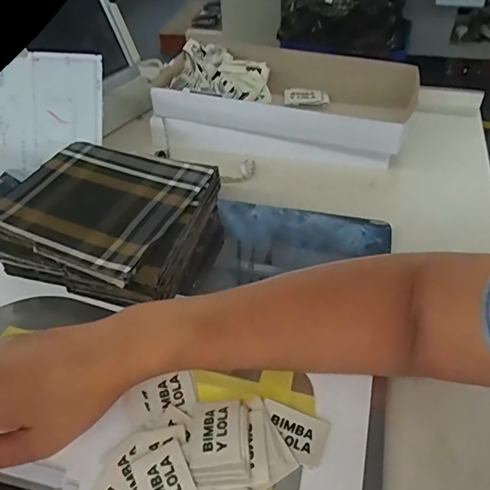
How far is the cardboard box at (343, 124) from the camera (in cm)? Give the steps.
Edges: (152, 90), (403, 130)
Real size ≈ 33.1 cm
Size in the image = √((403 − 152)² + (130 − 90)²) = 254 px
Focal length ≈ 460 px
Depth = focal length × real size ÷ size in the image = 460 × 33.1 ÷ 254 = 59.9 cm
